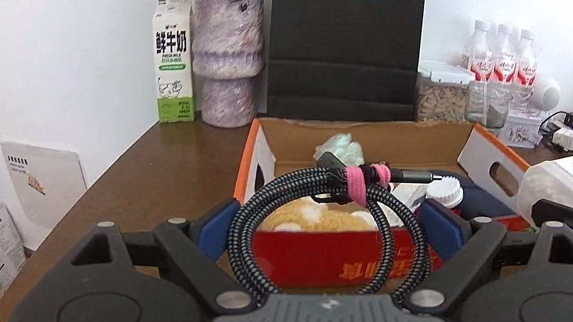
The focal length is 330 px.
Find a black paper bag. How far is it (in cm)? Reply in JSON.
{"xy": [347, 9], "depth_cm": 52.4}
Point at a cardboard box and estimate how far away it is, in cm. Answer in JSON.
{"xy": [170, 22], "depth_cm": 52.7}
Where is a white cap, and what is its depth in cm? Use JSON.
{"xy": [448, 192], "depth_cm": 32.5}
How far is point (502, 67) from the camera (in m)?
0.622
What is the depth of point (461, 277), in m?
0.066
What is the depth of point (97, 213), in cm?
31.6
